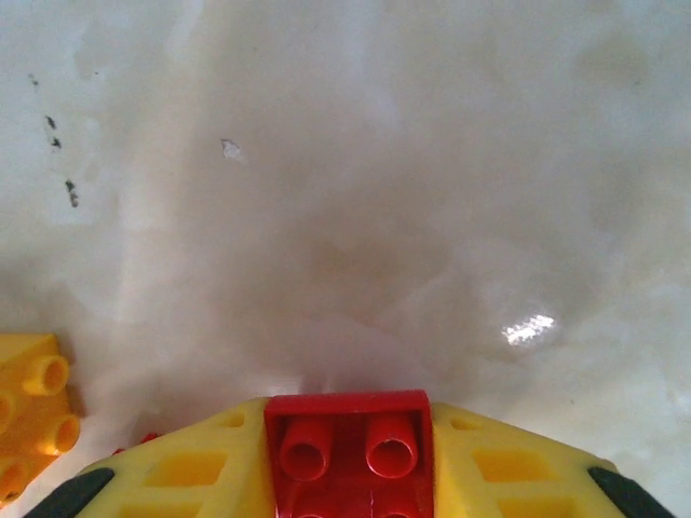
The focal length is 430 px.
Q1. please estimate depth for point 621,419
Give it in millimeters.
A1. About 101 mm

Q2. Depth reading at the table at 378,162 (millimeters)?
A2. About 92 mm

Q3. Where along the depth axis is point 435,474, counting from the camera (millimeters)?
A3. About 81 mm

Q4. How far is point 383,162 away from the table at 378,162 (millimeters)?
A4. About 1 mm

Q5. how far is it point 621,419 to point 435,474
Give it in millimeters.
A5. About 53 mm

Q6. Point 340,284 is how far from the camera (millimeters)?
A6. About 99 mm

